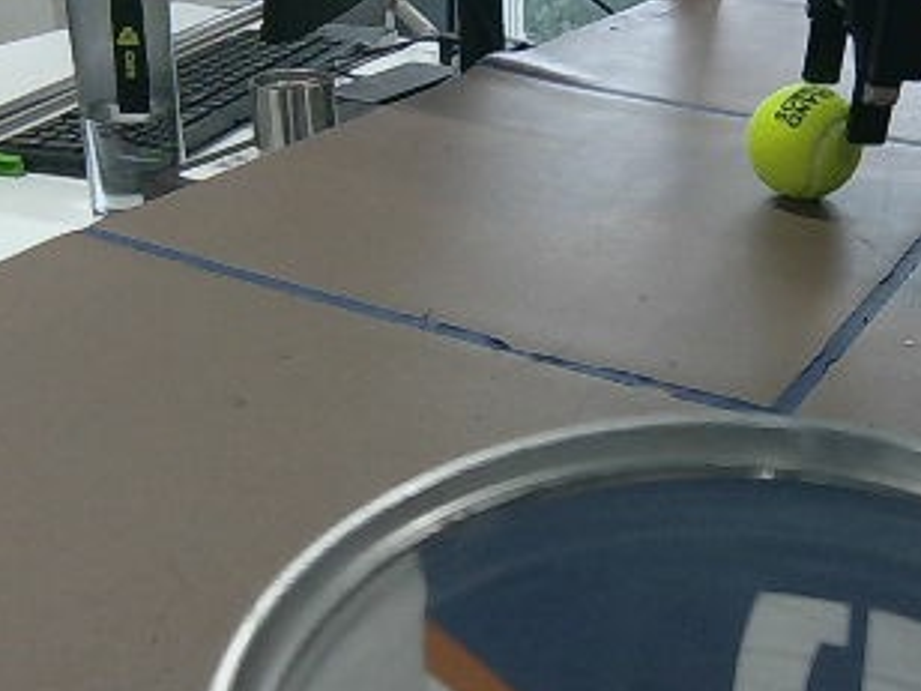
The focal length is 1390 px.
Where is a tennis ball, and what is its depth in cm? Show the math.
Position in the image: (799, 151)
Edges: (787, 87), (816, 196)
Size in the image = √((816 - 787)² + (196 - 87)²) = 113 px
Actual size ≈ 6.5 cm
Depth = focal length × actual size / size in the image = 1390 × 6.5 / 113 = 80.0 cm
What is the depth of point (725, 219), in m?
0.788
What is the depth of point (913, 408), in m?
0.587
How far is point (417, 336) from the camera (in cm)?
63.8
